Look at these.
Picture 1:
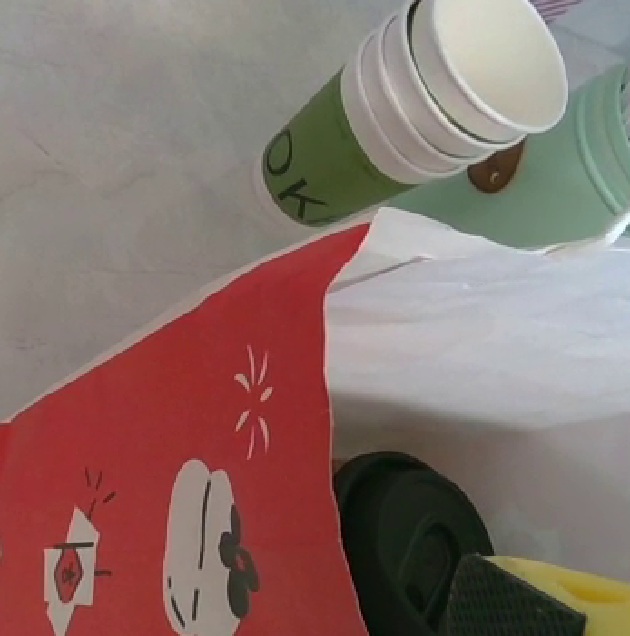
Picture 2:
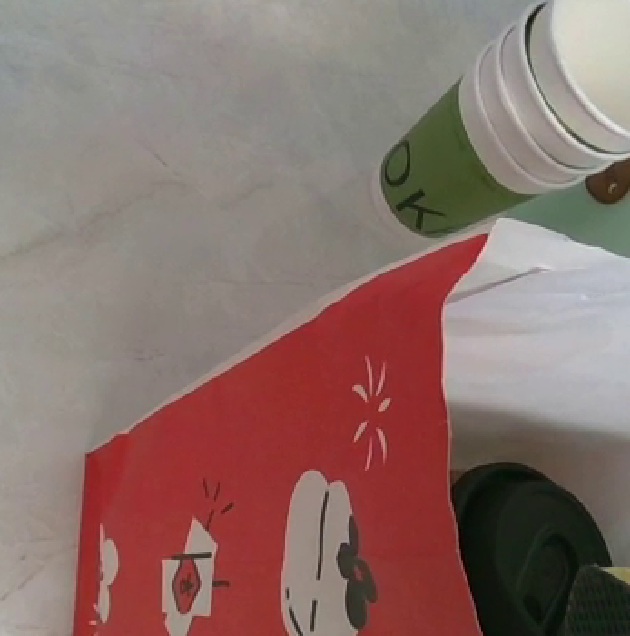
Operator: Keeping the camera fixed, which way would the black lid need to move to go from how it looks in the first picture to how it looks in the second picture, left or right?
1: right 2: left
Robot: 1
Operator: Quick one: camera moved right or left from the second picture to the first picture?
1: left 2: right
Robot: 2
